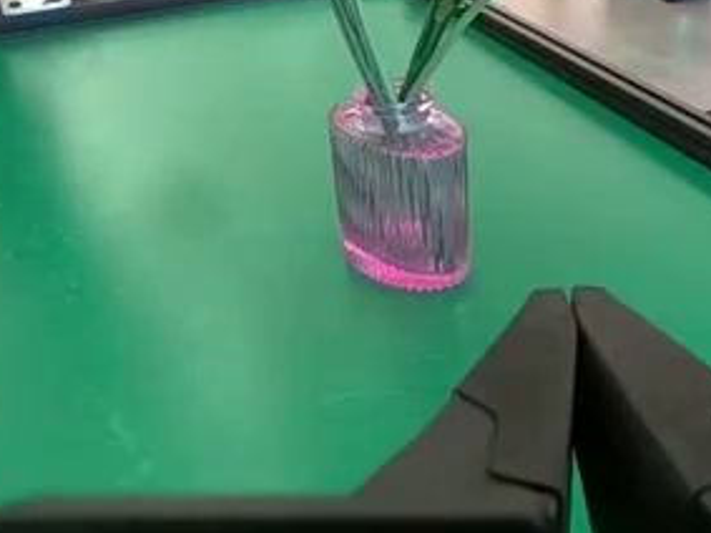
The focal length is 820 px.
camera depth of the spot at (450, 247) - 348 mm
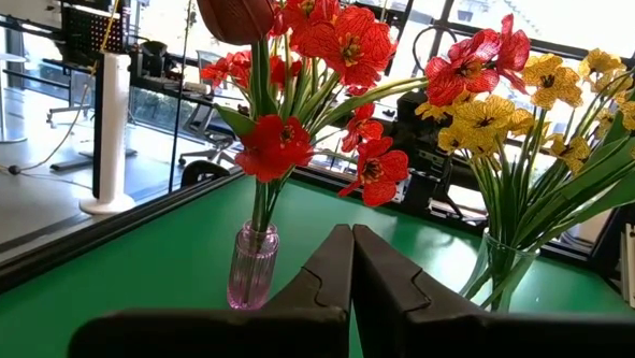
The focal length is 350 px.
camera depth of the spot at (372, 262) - 78 mm
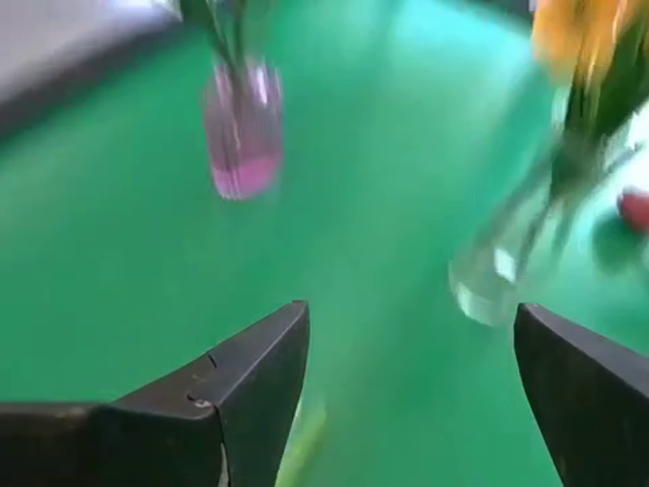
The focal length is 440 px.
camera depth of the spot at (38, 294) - 279 mm
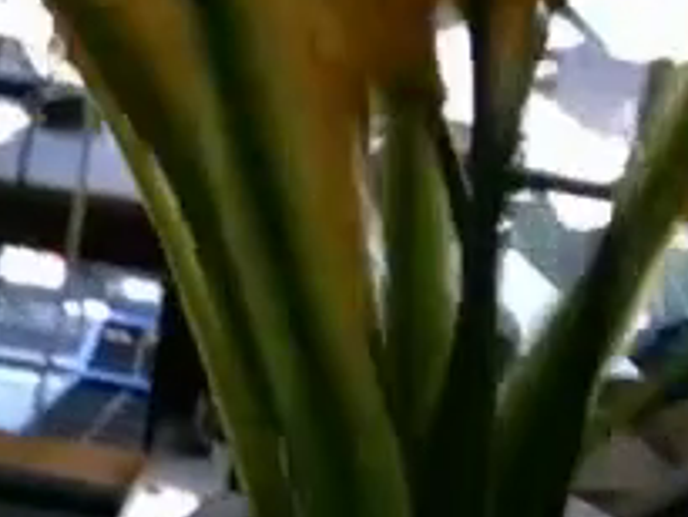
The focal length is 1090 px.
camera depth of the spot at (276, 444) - 91 mm
